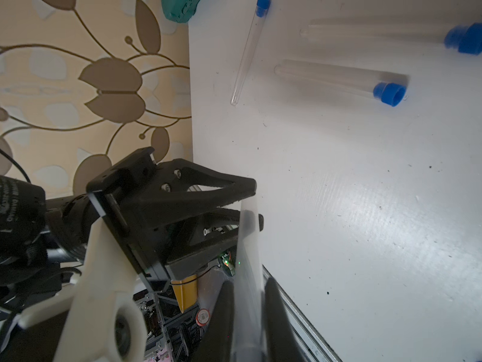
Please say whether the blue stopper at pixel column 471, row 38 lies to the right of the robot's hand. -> yes
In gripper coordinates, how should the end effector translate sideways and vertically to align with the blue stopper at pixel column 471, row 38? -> It's 15 centimetres right and 10 centimetres up.
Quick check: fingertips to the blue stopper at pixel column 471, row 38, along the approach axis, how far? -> Still 9 centimetres.
